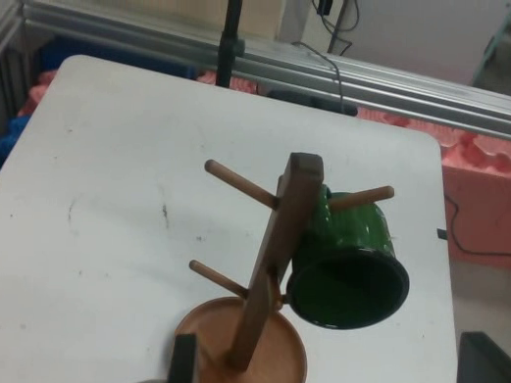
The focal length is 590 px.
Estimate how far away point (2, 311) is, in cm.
64.3
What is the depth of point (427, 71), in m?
1.298
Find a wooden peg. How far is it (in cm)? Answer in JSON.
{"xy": [216, 168], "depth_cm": 40.2}
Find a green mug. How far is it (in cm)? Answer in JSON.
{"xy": [349, 283], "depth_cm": 49.0}
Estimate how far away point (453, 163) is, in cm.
131.3
